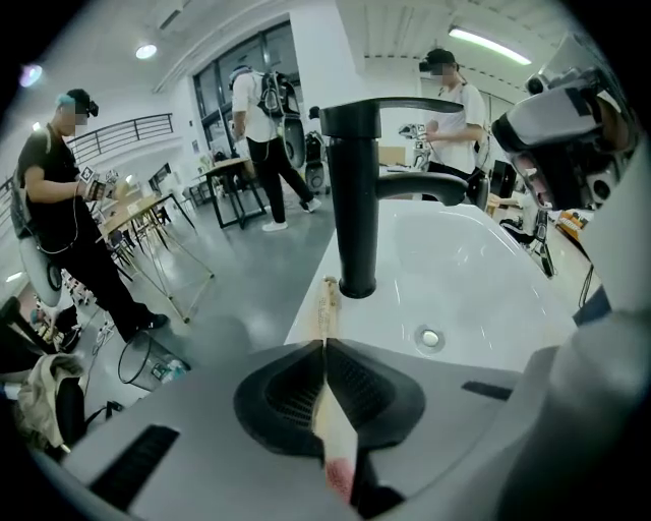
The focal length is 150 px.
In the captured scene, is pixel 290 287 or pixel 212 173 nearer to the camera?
pixel 290 287

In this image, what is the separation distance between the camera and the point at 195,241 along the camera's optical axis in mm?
1725

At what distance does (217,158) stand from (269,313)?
5.072 m

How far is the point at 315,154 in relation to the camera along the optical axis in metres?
2.147

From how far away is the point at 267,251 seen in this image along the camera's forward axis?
1.260 m

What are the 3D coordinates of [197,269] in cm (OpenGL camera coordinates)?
(-117.5, -6.6, -118.9)

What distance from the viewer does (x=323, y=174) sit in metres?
2.445

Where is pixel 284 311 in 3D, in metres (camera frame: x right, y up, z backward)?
(-0.213, -0.264, -0.775)

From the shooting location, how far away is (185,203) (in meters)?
4.039

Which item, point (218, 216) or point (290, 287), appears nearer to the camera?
point (290, 287)

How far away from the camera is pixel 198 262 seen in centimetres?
127.3

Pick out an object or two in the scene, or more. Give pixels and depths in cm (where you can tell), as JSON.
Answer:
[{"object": "thin pale wooden toothbrush", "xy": [326, 302]}, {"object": "black faucet", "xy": [356, 194], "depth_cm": 11.3}]

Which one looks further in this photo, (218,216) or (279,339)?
(218,216)

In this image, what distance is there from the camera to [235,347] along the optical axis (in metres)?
0.623

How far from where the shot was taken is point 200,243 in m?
1.641

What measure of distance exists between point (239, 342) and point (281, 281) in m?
0.435

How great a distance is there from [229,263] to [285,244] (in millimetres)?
514
